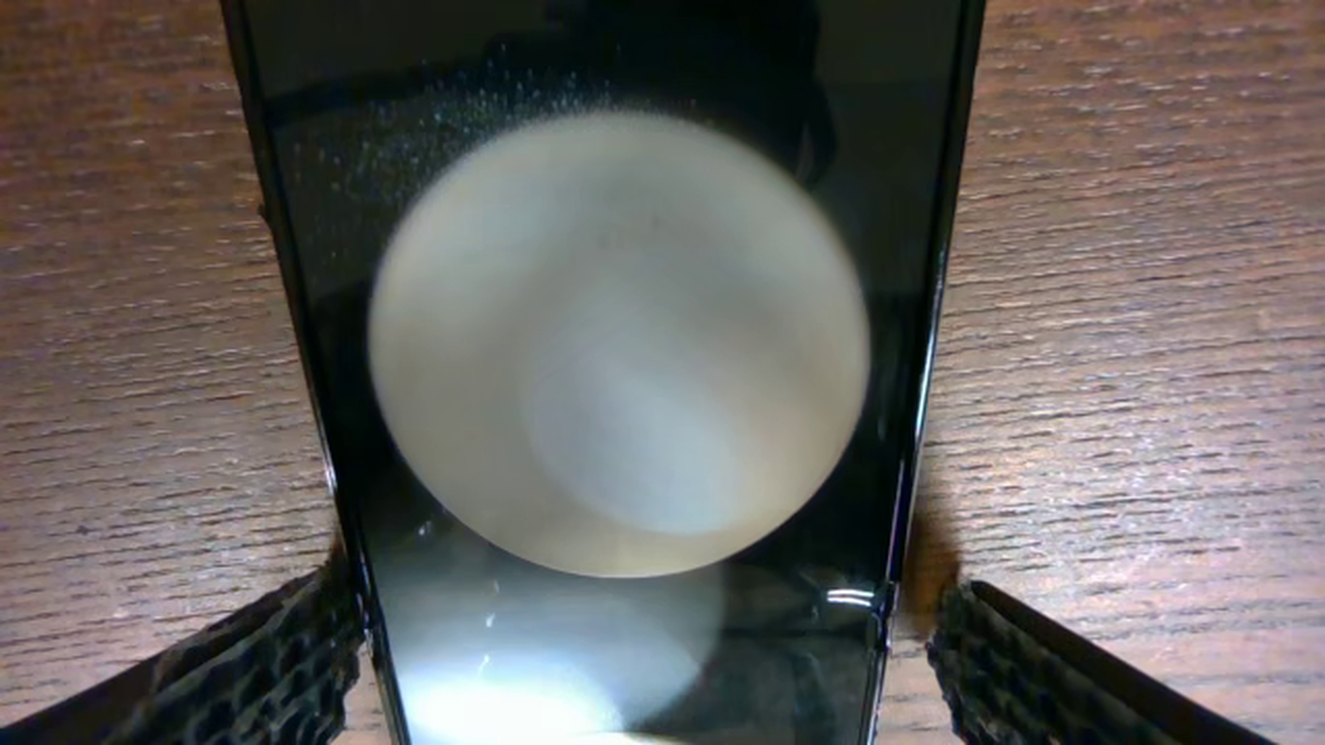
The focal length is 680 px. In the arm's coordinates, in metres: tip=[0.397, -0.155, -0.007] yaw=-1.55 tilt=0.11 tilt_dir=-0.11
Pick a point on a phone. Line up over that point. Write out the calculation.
Phone: pixel (725, 652)
Spot straight below the gripper: (656, 611)
Offset right in the picture ≈ 0.010 m
Offset up in the picture ≈ -0.008 m
Picture right, in the arm's axes = (cos(yaw), sin(yaw)) = (cos(-1.55), sin(-1.55)) = (0.021, -1.000)
Picture up, in the arm's axes = (-sin(yaw), cos(yaw)) = (1.000, 0.021)
Move = offset right × picture right + offset up × picture up = 0.010 × (0.021, -1.000) + (-0.008) × (1.000, 0.021) = (-0.008, -0.010) m
Target = tip + move = (0.397, -0.155) + (-0.008, -0.010) = (0.389, -0.165) m
Length of the move = √((-0.008)² + (-0.010)²) = 0.013 m
Already lined up (within 0.02 m)? 0.013 < 0.02, so yes
